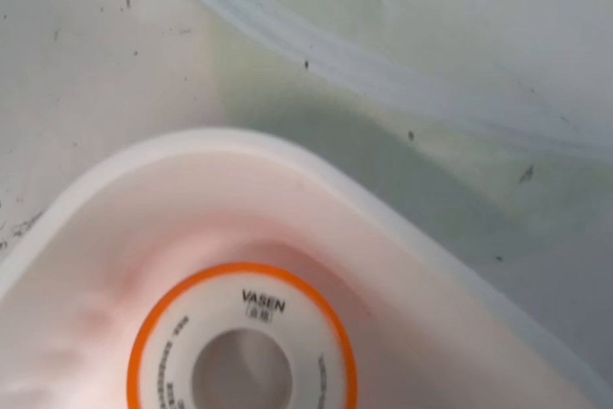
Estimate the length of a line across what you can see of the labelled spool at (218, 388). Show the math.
Real size ≈ 7.0 cm
Opposite edges: (126, 388), (356, 388)
Size in pixels = 356 - 126 = 230 px
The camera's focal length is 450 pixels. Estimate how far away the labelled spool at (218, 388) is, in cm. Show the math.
Distance from the camera = focal length * real size / size in pixels = 450 * 7.0 / 230 = 13.7 cm
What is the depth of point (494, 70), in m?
0.189
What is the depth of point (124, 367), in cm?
16.3
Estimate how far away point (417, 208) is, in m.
0.178
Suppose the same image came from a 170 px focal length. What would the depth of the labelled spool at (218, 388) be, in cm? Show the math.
Distance from the camera = focal length * real size / size in pixels = 170 * 7.0 / 230 = 5.2 cm
